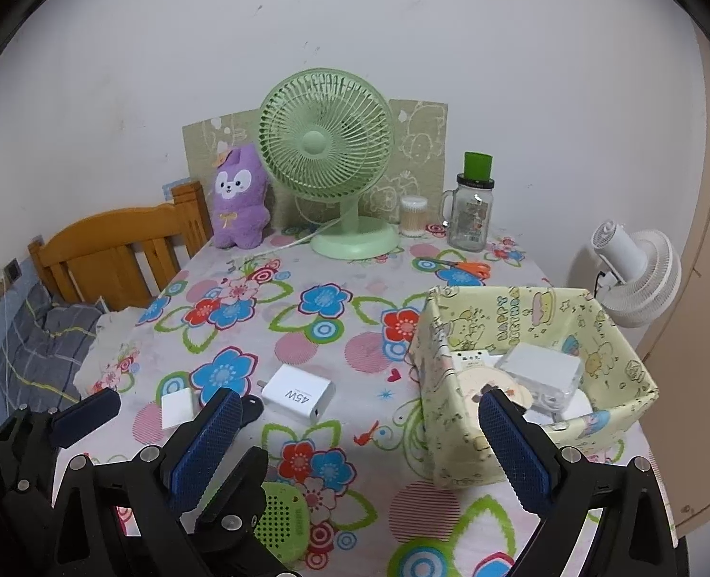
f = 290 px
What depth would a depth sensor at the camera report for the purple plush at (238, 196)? 53.5 cm
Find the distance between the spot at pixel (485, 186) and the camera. 46.1 cm
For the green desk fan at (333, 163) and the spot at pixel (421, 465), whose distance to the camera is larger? The green desk fan at (333, 163)
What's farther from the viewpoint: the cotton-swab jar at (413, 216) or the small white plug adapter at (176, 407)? The cotton-swab jar
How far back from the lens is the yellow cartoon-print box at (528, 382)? 22.6 cm
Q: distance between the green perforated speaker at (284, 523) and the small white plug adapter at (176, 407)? 15.7 cm
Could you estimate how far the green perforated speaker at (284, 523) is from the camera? 16.5 cm
